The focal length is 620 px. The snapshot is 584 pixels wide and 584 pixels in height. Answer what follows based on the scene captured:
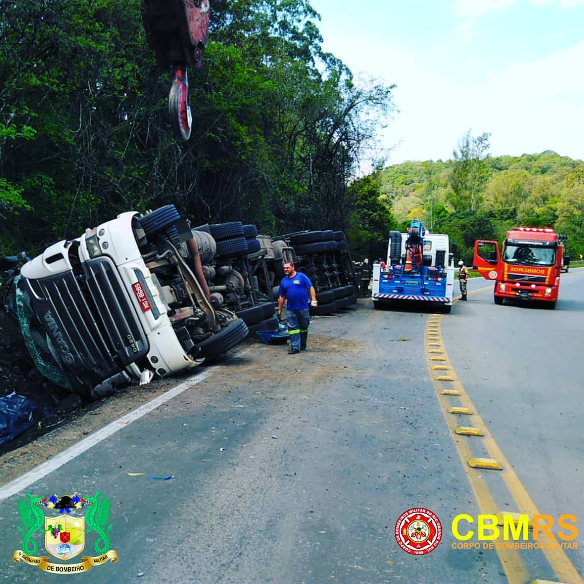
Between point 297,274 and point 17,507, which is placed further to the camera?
point 297,274

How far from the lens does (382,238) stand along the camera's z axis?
138ft

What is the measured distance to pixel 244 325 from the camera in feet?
29.9

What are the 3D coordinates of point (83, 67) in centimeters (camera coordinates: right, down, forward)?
(-484, -520, 1433)

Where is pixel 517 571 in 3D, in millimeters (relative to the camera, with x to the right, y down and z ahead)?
(1239, 1536, 3391)

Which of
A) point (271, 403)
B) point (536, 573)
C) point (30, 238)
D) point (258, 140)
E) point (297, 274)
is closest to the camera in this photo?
point (536, 573)

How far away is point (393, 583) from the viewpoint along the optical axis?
3.20 m

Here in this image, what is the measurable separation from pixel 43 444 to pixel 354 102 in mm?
27816

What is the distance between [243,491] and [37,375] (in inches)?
204

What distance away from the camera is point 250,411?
637 cm

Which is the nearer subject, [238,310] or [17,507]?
[17,507]

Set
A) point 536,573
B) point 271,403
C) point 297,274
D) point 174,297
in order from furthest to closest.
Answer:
point 297,274, point 174,297, point 271,403, point 536,573

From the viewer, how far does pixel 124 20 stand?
15.9 meters

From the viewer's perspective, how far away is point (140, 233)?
7.96 m

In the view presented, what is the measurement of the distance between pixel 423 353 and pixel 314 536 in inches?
287

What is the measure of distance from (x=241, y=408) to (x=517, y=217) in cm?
7943

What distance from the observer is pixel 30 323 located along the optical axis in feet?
25.4

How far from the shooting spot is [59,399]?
8.02 metres

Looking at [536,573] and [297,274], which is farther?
[297,274]

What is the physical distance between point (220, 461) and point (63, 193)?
38.5 ft

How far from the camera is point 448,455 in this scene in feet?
17.1

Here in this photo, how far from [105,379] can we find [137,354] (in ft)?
1.66

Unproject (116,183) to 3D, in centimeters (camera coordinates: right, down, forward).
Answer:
(-435, -270, 1531)
